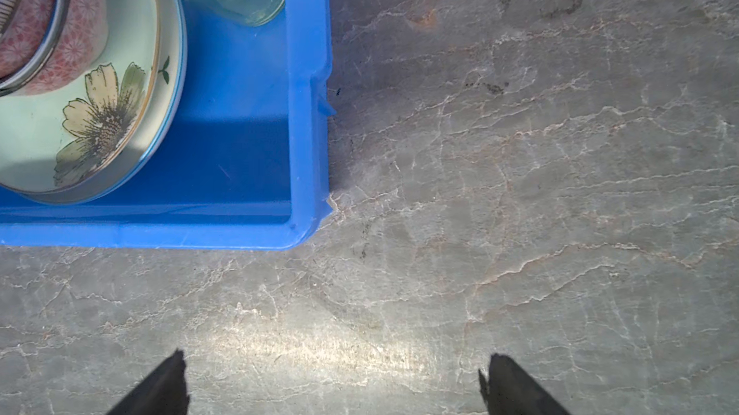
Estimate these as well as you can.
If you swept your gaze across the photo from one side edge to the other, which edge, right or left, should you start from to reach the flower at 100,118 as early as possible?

left

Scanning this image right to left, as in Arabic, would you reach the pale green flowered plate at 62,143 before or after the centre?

after

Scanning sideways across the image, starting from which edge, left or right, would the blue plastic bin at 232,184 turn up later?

right

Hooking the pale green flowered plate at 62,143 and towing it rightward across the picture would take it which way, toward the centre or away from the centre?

toward the centre

